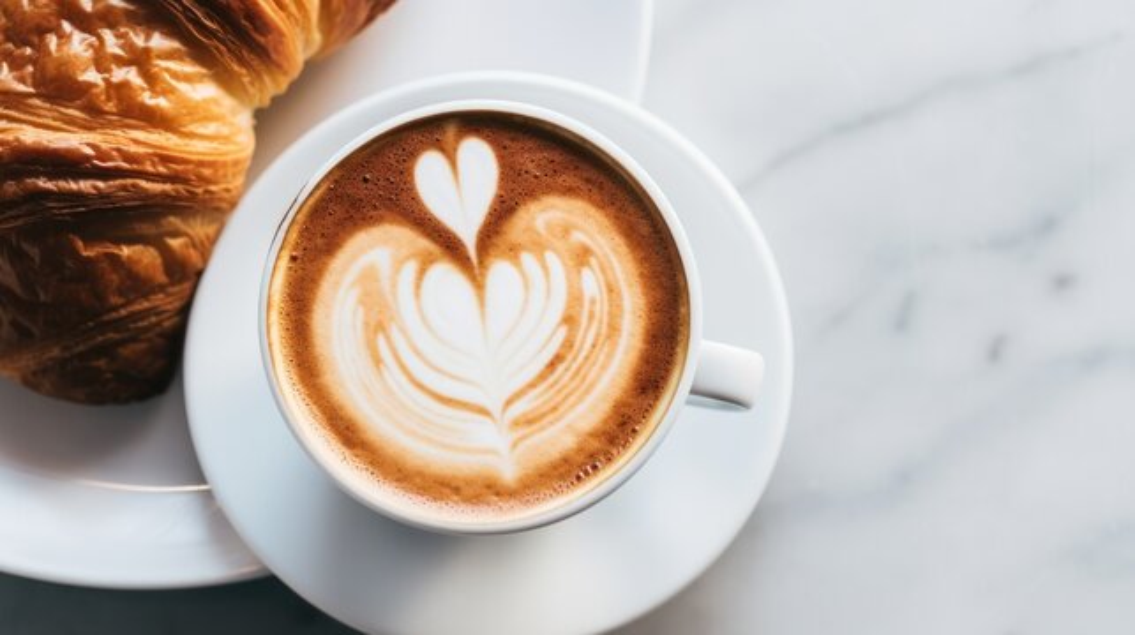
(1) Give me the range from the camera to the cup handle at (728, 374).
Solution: 16.0 in
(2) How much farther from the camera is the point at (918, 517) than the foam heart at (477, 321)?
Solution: 3.5 in
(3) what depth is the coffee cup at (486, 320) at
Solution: 16.1 in
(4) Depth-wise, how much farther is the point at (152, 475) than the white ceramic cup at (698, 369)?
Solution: 2.5 in
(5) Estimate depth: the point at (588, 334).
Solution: 16.1 in
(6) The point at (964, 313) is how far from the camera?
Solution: 19.8 in
